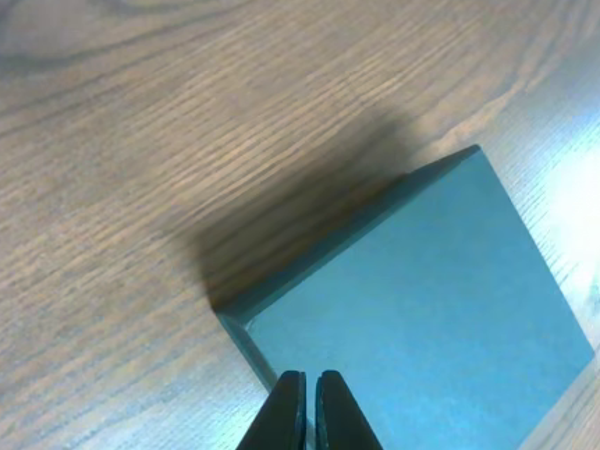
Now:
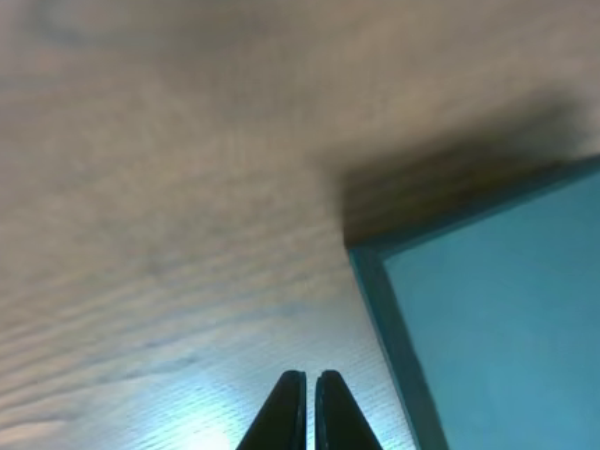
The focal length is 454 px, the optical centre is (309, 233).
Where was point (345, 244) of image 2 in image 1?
[213, 308]
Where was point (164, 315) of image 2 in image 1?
[22, 444]
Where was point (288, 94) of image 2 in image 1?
[114, 166]
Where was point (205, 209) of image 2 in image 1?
[45, 311]
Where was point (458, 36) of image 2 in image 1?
[278, 77]
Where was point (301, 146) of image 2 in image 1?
[141, 218]
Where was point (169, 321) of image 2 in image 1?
[28, 448]
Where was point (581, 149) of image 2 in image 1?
[415, 161]
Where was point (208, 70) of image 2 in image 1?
[14, 159]
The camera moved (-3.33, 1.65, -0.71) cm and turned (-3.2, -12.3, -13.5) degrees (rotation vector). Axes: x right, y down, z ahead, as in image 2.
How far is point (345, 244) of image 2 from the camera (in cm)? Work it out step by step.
In image 1: (213, 308)
Lens distortion: small
Without the rotation = (213, 308) rotated by (3.2, 12.3, 13.5) degrees = (300, 268)
Shift in x = 300 - 345 = -45 px
Pixels from centre = 300 - 309 = -9 px
Depth = (focal length * move right - pixels from centre * move ahead) / shift = (454 * (-3.33) - (-9) * (-0.71)) / (-45) = (-1511.82 - 6.39) / (-45) = -1518.21 / (-45) = 33.7 cm
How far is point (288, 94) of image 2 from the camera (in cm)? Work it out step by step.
In image 1: (114, 166)
Lens distortion: small
Without the rotation = (114, 166) rotated by (3.2, 12.3, 13.5) degrees = (241, 114)
Shift in x = 241 - 288 = -47 px
Pixels from centre = 241 - 309 = -68 px
Depth = (focal length * move right - pixels from centre * move ahead) / shift = (454 * (-3.33) - (-68) * (-0.71)) / (-47) = (-1511.82 - 48.28) / (-47) = -1560.1 / (-47) = 33.2 cm
